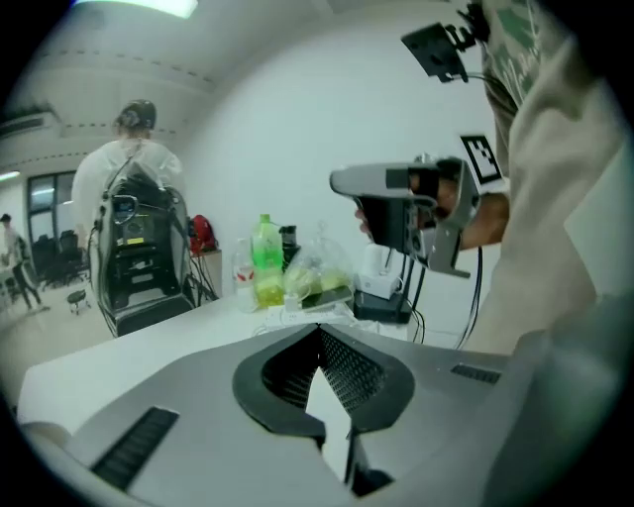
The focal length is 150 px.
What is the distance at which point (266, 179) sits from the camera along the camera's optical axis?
2.953 ft

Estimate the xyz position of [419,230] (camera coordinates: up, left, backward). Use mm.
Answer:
(27, -127, -164)

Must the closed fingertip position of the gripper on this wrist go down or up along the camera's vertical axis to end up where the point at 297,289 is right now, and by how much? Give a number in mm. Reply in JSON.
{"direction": "down", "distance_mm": 58}

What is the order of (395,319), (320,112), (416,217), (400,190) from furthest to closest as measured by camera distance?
(320,112) → (395,319) → (416,217) → (400,190)

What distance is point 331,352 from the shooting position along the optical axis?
0.088m

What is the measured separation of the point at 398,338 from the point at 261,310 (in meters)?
0.422

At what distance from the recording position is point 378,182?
0.458ft

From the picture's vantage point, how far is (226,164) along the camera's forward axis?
1.086 meters

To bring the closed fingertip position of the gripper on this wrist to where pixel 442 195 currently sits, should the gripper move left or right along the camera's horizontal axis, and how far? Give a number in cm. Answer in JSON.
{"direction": "right", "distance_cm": 12.7}

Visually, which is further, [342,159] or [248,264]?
[342,159]

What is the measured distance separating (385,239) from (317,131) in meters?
0.817

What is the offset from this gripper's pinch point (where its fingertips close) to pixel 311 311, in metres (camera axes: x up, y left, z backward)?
(-0.115, 0.023, -0.299)

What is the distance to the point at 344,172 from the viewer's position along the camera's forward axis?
5.91 inches

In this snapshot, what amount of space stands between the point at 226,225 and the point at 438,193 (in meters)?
1.424

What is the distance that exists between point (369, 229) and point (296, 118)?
37.85 inches

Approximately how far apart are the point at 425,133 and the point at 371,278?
675mm

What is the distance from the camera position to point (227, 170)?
42.76 inches

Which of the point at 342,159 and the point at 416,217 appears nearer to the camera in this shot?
the point at 416,217

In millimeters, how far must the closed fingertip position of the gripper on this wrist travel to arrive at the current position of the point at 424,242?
142

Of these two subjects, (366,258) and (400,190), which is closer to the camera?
(400,190)

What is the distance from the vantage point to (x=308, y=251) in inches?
19.25

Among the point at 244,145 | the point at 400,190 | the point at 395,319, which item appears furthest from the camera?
the point at 244,145

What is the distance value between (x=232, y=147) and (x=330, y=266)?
1326 mm

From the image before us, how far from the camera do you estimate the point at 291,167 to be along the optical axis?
0.802m

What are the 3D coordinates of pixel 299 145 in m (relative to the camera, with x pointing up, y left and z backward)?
(0.616, 0.099, -0.750)

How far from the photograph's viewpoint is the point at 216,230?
4.234ft

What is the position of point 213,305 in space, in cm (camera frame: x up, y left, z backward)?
(-18.5, 35.9, -44.5)
